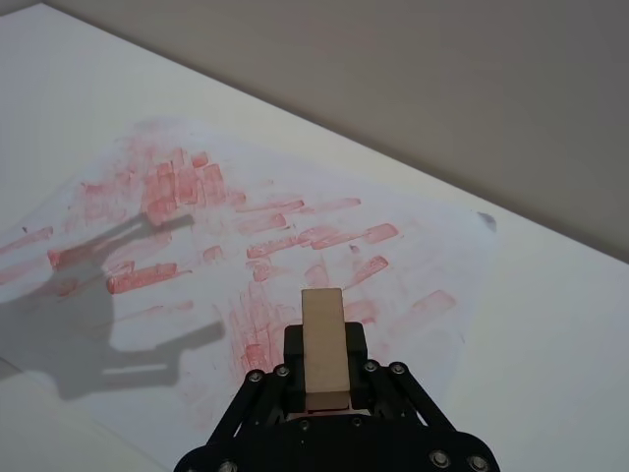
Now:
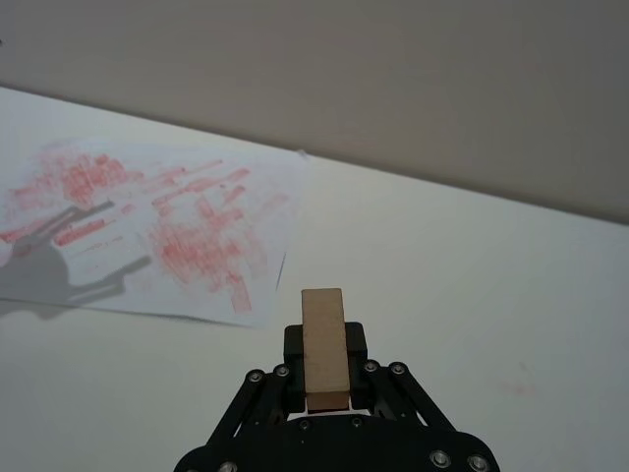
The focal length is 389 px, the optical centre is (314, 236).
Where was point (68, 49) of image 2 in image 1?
[190, 4]
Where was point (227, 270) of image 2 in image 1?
hidden
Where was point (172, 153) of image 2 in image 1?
[290, 172]
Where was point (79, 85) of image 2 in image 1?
[196, 51]
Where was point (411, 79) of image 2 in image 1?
out of view
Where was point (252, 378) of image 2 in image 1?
on the gripper
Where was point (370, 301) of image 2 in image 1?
out of view
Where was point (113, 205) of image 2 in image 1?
[196, 237]
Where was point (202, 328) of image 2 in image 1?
out of view
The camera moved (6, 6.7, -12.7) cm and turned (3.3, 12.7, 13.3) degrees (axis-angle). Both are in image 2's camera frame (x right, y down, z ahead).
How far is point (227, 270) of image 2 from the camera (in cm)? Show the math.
Same point in image 1: hidden, so can't triangulate
Depth by eye ~ 30.1 cm
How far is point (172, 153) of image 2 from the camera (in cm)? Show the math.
Same point in image 1: (290, 172)
Lens distortion: small
Corrected for the turn = (290, 172) rotated by (-3.3, -12.7, -13.3) degrees = (190, 210)
Shift in y = 210 - 153 = 57 px
Pixels from centre = 210 - 236 = -26 px
Depth = (focal length * move down - pixels from centre * move ahead) / shift = (389 * 6.7 - (-26) * (-12.7)) / 57 = (2606.3 - 330.2) / 57 = 2276.1 / 57 = 39.9 cm
